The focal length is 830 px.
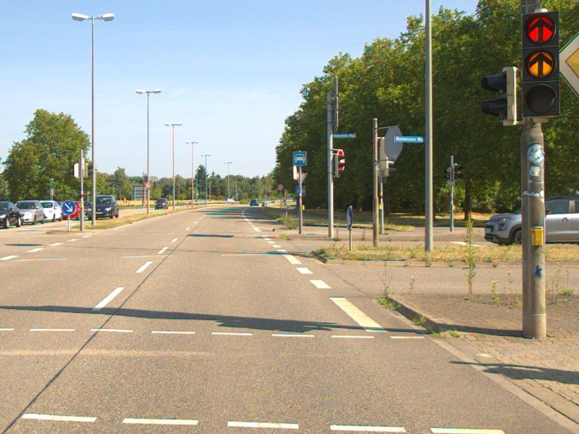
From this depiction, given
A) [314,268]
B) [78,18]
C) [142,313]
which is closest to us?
[142,313]

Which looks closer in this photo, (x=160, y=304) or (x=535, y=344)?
(x=535, y=344)

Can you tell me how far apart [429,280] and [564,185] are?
36.6 m

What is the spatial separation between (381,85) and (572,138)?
2322 cm

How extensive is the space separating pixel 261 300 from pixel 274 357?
4.74 meters

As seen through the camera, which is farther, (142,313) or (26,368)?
(142,313)

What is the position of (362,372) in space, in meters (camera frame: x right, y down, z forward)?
(0.65, 1.34, 7.58)

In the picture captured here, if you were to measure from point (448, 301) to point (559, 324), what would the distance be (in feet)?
8.20

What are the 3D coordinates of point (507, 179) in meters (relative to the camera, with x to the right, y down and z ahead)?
(12.37, -2.06, 48.27)

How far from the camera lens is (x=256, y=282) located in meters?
15.7

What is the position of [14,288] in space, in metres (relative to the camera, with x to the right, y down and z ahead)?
(-4.69, 1.17, 13.80)

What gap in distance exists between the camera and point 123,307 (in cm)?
1131

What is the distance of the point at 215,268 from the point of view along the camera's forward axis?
724 inches

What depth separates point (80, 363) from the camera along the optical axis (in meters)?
7.42

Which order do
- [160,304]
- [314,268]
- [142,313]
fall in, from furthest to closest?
[314,268]
[160,304]
[142,313]

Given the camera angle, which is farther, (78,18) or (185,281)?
(78,18)

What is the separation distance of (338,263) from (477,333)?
10.7 meters

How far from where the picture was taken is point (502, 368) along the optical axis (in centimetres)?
788

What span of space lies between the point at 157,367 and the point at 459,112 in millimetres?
43121

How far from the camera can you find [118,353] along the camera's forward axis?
8.09m

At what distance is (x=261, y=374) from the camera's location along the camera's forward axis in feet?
24.3

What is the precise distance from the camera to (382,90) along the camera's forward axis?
62.2 metres

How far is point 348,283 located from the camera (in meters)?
15.7
